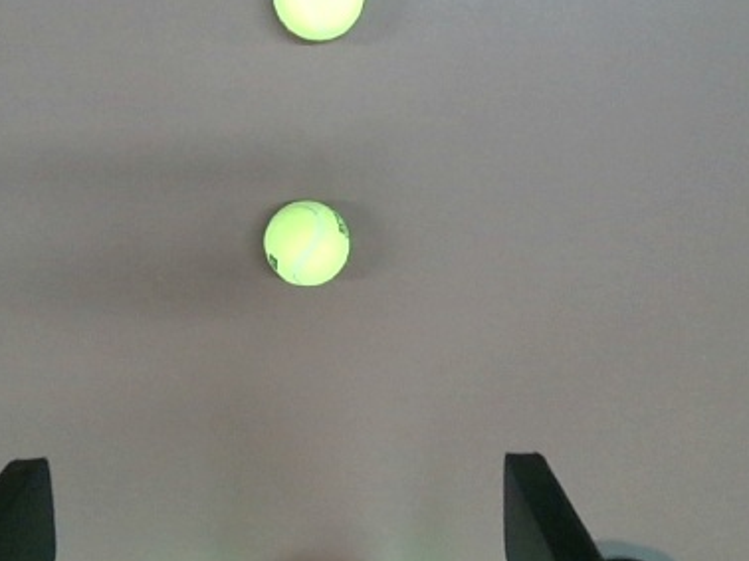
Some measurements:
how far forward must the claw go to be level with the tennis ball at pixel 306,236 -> About 42.9 centimetres, forward only.
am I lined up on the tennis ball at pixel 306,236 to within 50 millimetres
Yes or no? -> Yes
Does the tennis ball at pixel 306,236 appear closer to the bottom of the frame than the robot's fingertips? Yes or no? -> No.
